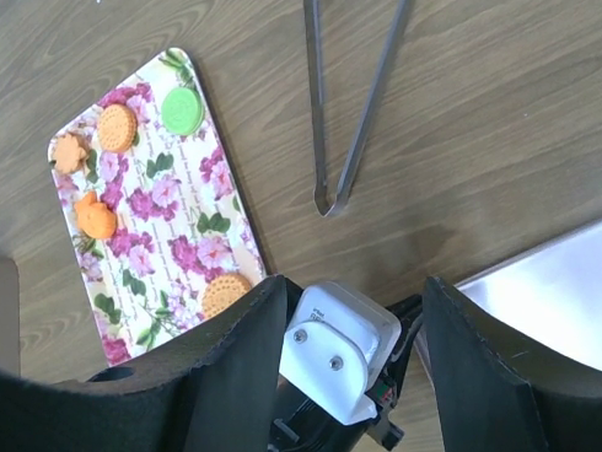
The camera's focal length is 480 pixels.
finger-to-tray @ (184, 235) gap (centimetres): 34
